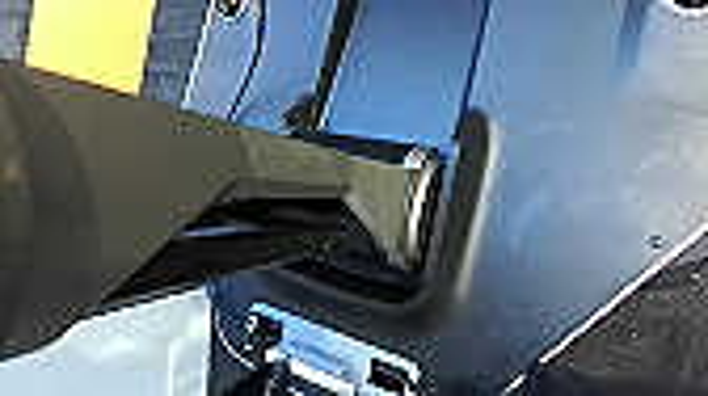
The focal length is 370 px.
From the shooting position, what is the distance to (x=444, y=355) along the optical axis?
0.388m

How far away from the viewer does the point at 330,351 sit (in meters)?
0.427

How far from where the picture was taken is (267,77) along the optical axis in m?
0.515

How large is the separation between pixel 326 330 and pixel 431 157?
0.773 feet

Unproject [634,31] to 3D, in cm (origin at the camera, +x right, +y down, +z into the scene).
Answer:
(27.2, -15.9, 34.2)

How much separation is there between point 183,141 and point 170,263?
0.181 ft

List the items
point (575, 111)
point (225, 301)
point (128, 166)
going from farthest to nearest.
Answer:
point (225, 301)
point (575, 111)
point (128, 166)

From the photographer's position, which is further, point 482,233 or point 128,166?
point 482,233

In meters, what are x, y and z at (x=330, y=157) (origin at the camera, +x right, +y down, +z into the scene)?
(-0.008, -0.027, 0.229)

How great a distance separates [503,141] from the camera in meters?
0.380

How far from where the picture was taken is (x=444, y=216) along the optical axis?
0.366 m

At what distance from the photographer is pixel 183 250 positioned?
0.161 metres

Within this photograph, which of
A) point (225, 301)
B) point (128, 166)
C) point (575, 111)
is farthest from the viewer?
point (225, 301)

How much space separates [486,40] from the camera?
39.7cm

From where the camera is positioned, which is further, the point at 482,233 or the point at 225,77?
the point at 225,77

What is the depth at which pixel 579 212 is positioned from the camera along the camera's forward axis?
13.74 inches

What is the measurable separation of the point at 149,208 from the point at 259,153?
6.0 centimetres

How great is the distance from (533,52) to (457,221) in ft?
0.624

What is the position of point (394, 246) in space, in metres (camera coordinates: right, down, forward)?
(0.044, 0.040, 0.324)

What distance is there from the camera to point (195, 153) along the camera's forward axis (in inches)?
5.44

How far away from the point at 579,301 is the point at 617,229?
75 millimetres

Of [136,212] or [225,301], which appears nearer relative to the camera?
[136,212]

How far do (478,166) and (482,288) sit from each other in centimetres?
12.6
